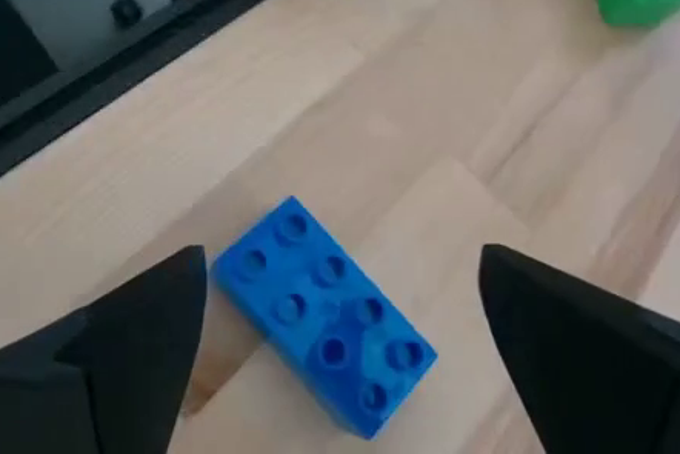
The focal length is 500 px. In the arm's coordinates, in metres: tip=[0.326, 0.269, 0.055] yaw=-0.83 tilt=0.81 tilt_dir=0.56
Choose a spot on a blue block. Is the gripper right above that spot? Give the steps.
Blue block: at (323, 316)
Spot straight below the gripper: (308, 296)
Gap right in the picture: about 0.004 m
Gap up in the picture: about -0.005 m
Picture right, in the arm's axes = (cos(yaw), sin(yaw)) = (cos(-0.83), sin(-0.83)) = (0.675, -0.738)
Picture up, in the arm's axes = (-sin(yaw), cos(yaw)) = (0.738, 0.675)
Move = gap right * picture right + gap up * picture up = 0.004 * (0.675, -0.738) + (-0.005) * (0.738, 0.675) = (-0.001, -0.006) m
Goal = tip + move = (0.326, 0.269) + (-0.001, -0.006) = (0.325, 0.263) m
Distance to move = sqrt((-0.001)^2 + (-0.006)^2) = 0.006 m
Lined up (within 0.02 m)? 0.006 < 0.02, so yes
